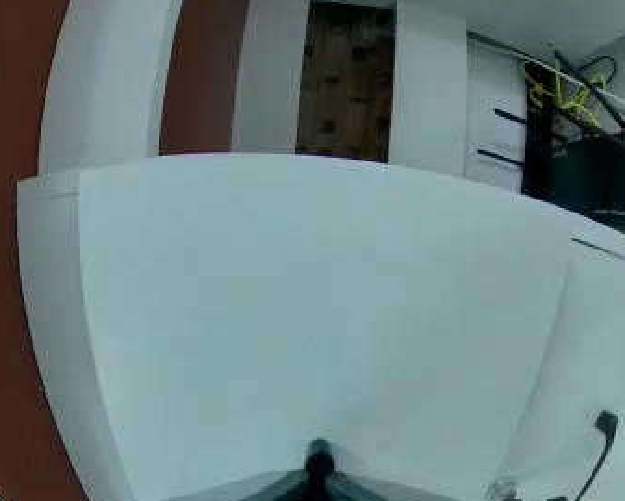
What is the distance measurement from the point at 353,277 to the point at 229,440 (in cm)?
8.2

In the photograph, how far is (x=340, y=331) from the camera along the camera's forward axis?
0.097 meters

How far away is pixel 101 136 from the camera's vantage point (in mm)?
120

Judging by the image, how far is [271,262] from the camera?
0.321 ft

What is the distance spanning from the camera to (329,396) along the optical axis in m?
0.096

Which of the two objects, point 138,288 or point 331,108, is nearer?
point 138,288

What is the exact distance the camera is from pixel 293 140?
1.942 ft

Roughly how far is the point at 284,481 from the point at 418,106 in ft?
2.086

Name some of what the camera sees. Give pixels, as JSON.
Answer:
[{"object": "thin black drawer handle", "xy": [319, 464]}]

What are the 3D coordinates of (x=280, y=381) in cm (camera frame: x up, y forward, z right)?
(-4.7, 9.5, -1.2)

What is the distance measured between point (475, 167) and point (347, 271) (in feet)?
2.143

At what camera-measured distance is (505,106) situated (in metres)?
0.605

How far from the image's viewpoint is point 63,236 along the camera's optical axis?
115 mm

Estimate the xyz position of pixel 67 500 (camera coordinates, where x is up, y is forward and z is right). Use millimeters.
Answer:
(-151, 102, -169)

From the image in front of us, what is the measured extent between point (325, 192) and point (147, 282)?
0.071 meters

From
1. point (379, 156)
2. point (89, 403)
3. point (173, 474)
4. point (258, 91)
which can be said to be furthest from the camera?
point (379, 156)

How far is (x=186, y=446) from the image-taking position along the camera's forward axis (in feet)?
0.304

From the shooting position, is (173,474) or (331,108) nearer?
(173,474)
